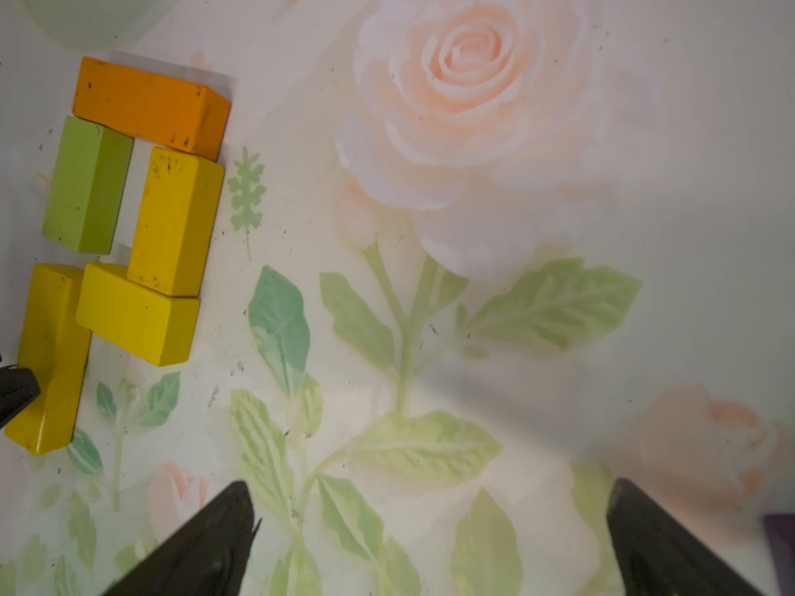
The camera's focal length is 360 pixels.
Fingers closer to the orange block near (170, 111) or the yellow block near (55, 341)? The orange block.
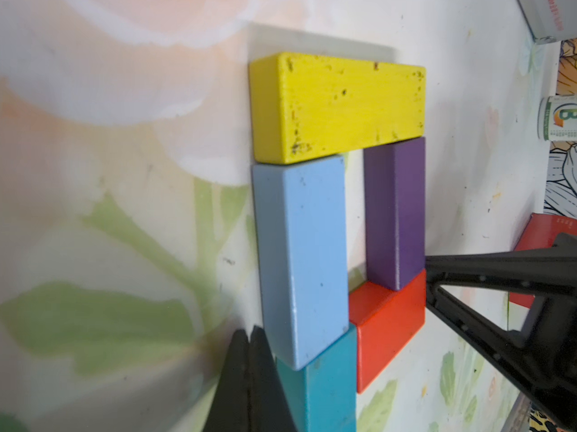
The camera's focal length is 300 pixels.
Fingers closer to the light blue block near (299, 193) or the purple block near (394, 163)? The light blue block.
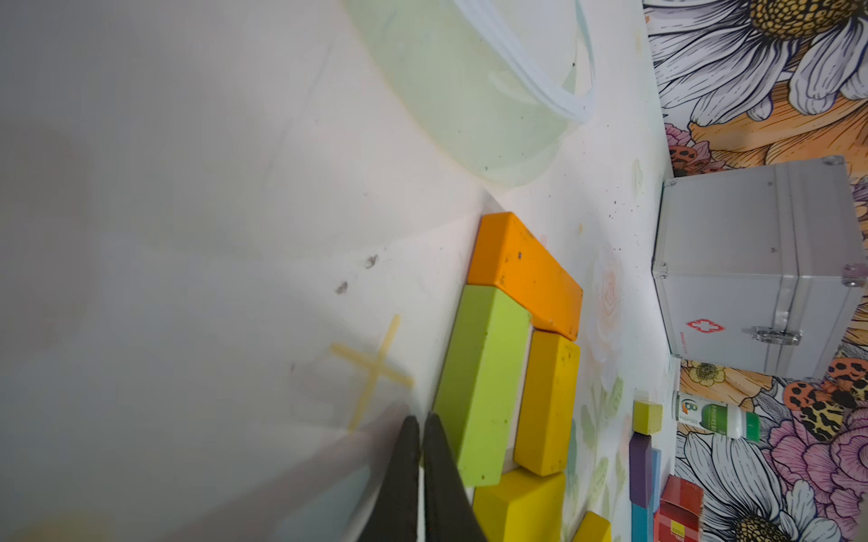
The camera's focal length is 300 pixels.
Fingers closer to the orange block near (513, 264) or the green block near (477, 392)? The green block.
